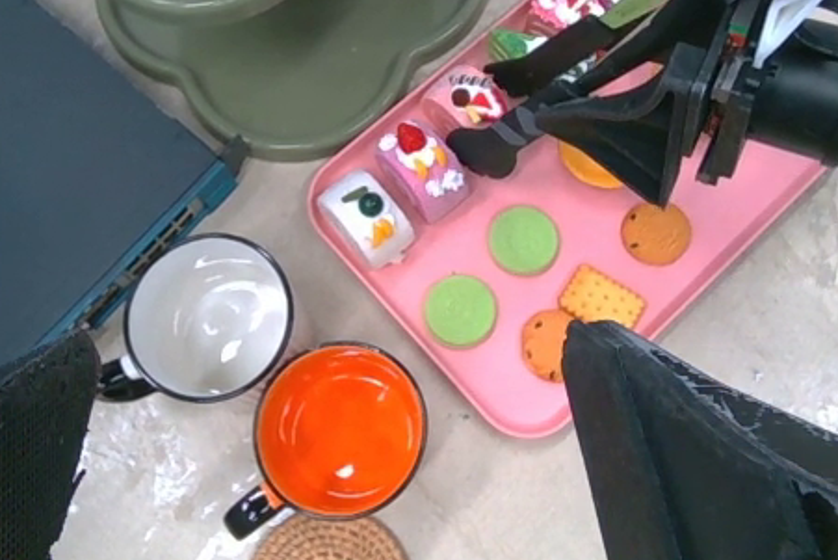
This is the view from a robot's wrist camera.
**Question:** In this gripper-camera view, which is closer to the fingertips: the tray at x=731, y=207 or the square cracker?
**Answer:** square cracker

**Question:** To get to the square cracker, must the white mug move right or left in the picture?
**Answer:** right

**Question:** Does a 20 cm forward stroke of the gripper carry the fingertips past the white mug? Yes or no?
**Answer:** yes

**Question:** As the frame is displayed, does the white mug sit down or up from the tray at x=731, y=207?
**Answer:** down

